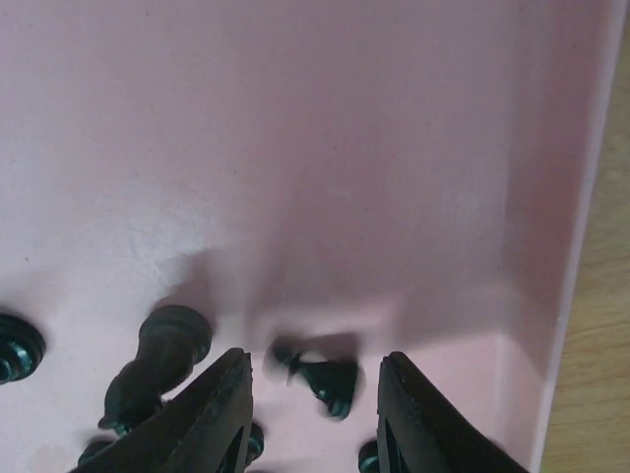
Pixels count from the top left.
point (482, 320) distance to camera = 9.8 centimetres
point (271, 146) observed depth = 7.7 centimetres
point (113, 357) → point (482, 320) length = 9.9 centimetres
point (113, 357) z distance from camera = 10.5 centimetres
